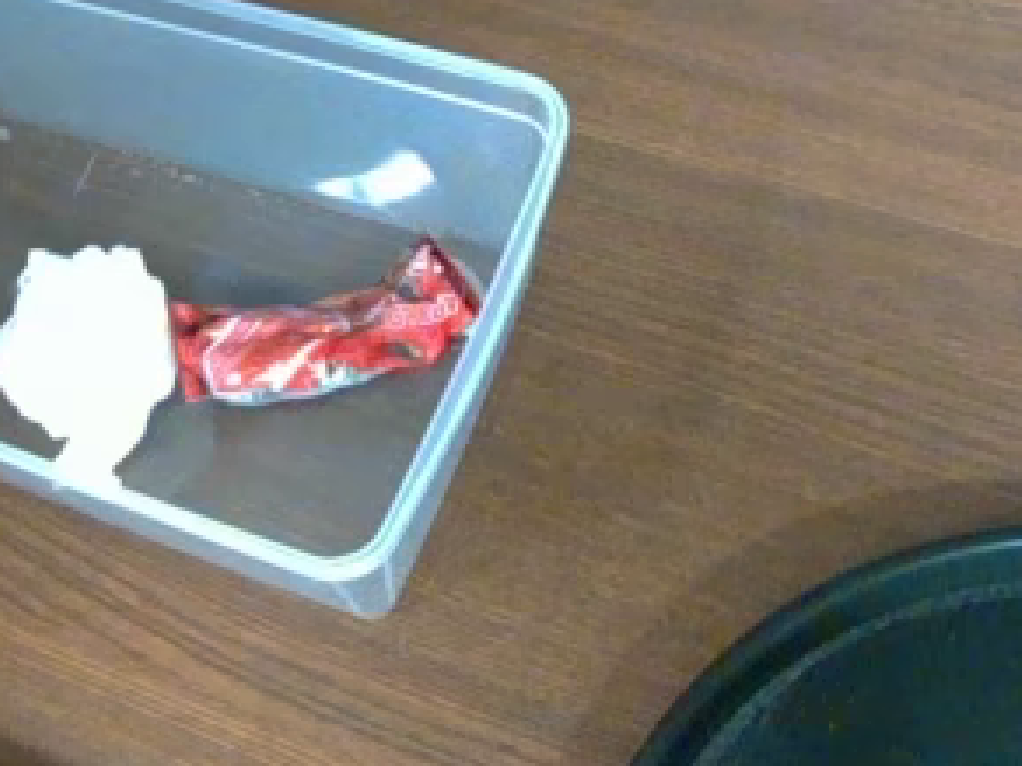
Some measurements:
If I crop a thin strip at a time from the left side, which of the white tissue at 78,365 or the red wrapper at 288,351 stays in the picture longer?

The red wrapper.

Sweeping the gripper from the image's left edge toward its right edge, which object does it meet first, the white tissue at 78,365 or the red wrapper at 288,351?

The white tissue.

